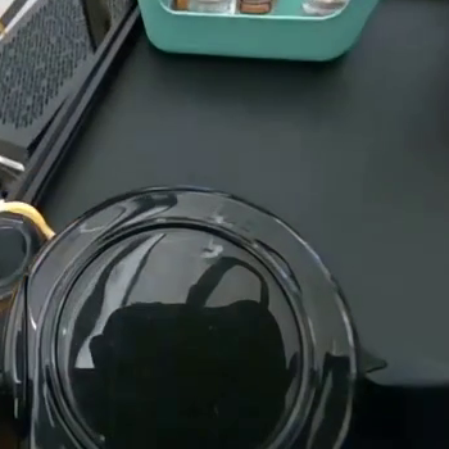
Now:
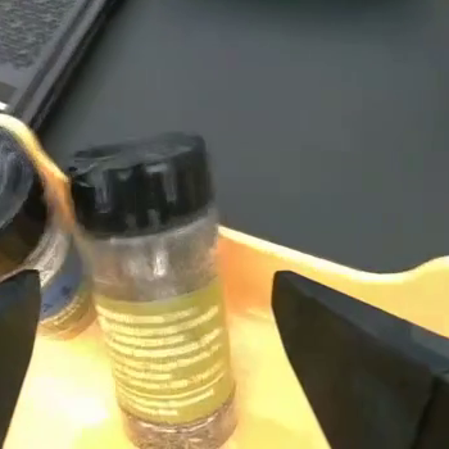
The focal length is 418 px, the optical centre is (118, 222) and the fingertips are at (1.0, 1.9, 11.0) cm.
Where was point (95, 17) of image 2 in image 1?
[94, 91]
